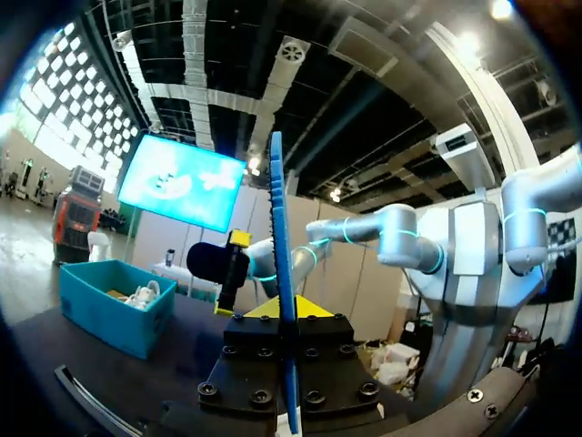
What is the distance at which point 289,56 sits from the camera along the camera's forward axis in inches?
122.55

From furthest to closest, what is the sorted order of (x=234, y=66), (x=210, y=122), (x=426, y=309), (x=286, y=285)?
(x=210, y=122)
(x=234, y=66)
(x=426, y=309)
(x=286, y=285)

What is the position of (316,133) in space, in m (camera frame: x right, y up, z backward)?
(0.856, 2.788, -5.509)

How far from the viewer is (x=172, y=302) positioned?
0.569m

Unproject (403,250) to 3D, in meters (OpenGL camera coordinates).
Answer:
(0.321, -0.079, -0.471)

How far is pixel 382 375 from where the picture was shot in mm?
1337

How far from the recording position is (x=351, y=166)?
6162 mm

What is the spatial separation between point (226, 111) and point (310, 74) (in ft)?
9.318

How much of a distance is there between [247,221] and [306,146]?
4.682 m

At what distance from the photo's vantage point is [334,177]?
22.587 feet

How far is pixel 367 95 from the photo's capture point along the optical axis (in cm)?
379.4

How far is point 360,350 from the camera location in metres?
2.144

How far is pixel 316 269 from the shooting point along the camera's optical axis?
7.667 feet

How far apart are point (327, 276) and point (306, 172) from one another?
5.482m

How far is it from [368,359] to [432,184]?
657.6 centimetres

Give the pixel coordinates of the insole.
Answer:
[275,209]

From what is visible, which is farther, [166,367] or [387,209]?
[387,209]

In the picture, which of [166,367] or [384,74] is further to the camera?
[384,74]
